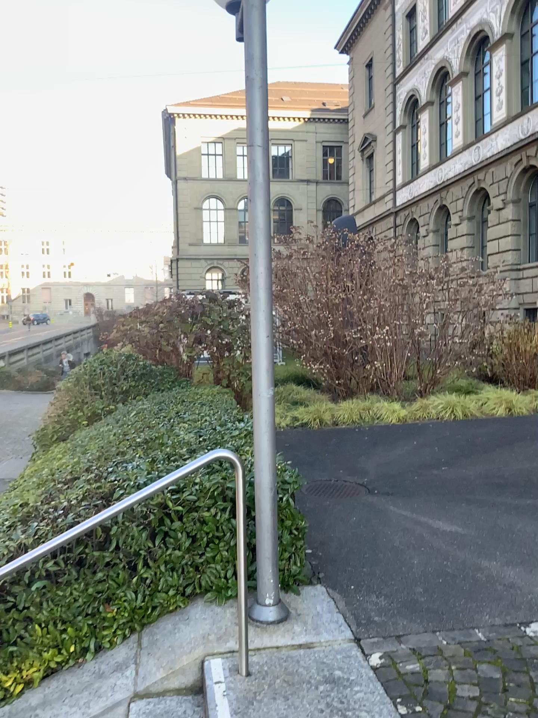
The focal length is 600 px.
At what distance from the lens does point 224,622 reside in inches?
117

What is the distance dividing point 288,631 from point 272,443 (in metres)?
0.90

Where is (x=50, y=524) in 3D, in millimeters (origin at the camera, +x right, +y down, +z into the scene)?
(-1329, 1059, 3674)

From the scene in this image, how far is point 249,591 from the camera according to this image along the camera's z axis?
325 centimetres

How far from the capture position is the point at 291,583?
3338mm

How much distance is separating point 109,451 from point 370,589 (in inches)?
89.9

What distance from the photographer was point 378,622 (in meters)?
2.96

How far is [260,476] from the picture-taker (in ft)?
9.91

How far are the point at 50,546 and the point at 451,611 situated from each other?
1.98 meters

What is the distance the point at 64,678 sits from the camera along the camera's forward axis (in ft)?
10.1

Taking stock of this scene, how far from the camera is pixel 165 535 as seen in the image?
348 cm

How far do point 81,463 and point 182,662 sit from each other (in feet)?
7.29

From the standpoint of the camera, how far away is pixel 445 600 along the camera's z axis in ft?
10.4

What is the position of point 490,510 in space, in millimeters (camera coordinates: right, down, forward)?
(1729, 1237, 4668)

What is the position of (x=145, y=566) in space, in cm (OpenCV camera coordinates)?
(-70, 124, 346)

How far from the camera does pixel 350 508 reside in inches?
193
